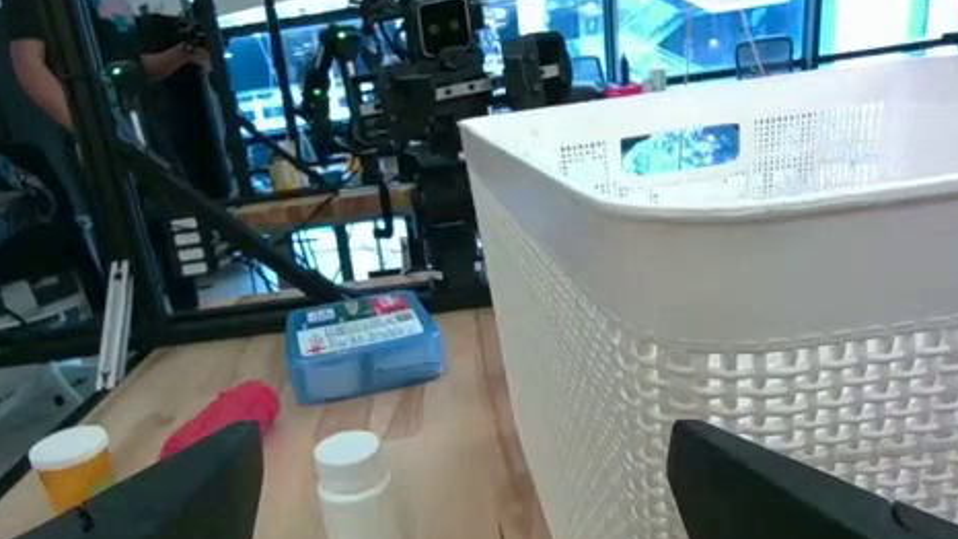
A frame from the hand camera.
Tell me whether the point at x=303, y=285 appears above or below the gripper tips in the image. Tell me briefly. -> In the image, the point at x=303, y=285 is above the gripper tips.
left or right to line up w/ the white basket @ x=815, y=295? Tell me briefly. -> Should be right.
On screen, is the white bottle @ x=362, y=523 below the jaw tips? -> Yes.
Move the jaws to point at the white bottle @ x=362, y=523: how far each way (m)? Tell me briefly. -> Approximately 0.041 metres to the left and 0.159 metres down.
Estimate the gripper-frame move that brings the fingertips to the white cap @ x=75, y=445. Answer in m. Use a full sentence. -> Move 0.228 metres to the left, 0.151 metres down and 0.275 metres forward.
